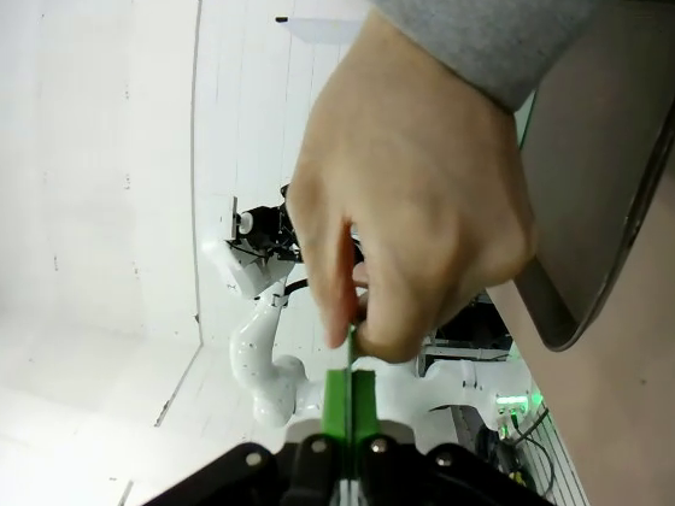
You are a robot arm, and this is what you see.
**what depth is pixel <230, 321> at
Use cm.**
roughly 365.7 cm

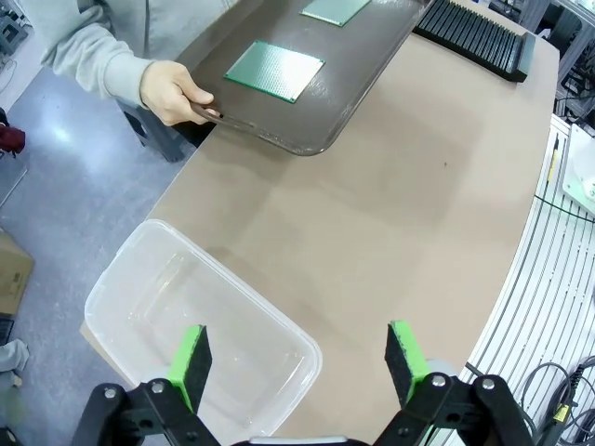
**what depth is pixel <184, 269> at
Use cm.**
roughly 53.5 cm

